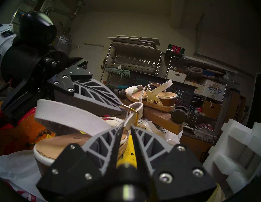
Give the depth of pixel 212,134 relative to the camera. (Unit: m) 1.523
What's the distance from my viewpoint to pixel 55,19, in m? 2.498
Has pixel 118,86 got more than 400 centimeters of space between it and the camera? No
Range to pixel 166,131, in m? 0.413
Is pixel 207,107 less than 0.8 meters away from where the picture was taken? No
